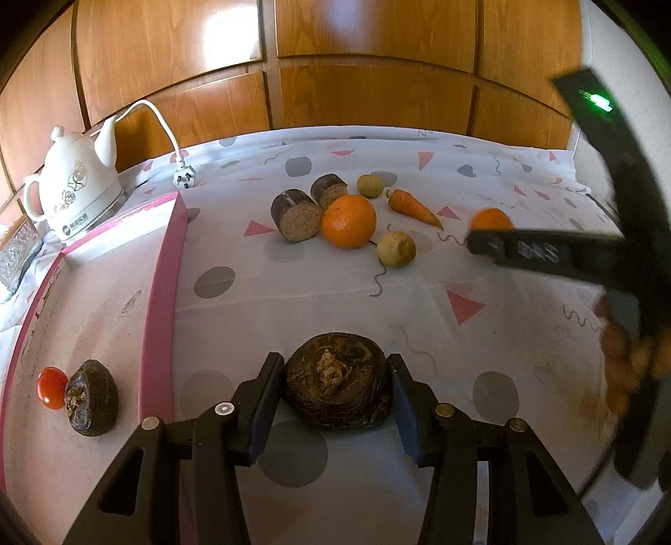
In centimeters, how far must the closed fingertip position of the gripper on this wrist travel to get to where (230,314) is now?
6.6

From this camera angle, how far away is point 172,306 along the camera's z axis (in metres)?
0.141

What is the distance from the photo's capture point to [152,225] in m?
0.210

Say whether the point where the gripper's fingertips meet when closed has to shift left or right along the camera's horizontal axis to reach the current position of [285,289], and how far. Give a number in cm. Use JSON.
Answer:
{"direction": "left", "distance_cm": 2.9}

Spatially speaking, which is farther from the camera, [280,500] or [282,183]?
[282,183]

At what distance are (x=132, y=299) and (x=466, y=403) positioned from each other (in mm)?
225

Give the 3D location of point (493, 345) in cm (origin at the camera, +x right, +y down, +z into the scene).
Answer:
(9.4, 3.1, 12.8)

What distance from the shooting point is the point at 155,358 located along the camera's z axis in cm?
9.9

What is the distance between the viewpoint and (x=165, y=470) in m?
0.048

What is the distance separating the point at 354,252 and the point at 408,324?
0.069 m

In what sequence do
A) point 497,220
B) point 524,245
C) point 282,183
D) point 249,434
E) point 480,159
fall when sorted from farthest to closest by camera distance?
point 480,159
point 282,183
point 497,220
point 524,245
point 249,434

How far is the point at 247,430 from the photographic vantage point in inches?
2.60

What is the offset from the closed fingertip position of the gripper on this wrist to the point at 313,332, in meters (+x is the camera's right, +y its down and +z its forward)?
(-0.010, -0.013, 0.006)

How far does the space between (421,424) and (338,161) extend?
284 millimetres

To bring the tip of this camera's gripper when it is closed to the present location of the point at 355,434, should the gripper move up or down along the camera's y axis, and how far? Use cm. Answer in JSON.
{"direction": "down", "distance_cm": 2.7}

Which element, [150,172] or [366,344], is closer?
[366,344]

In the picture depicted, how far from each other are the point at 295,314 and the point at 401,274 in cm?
7.5

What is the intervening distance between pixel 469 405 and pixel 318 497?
8.2 centimetres

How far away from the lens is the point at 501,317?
5.57 inches

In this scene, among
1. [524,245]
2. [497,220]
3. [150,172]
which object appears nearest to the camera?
[524,245]

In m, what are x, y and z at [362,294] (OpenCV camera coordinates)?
(0.018, 0.002, 0.156)

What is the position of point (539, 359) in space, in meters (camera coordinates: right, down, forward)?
(0.128, 0.042, 0.118)

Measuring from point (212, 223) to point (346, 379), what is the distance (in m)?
0.193

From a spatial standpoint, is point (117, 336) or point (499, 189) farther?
point (499, 189)

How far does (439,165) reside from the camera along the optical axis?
290mm

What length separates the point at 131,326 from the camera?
13.3cm

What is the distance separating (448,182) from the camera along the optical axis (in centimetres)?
27.7
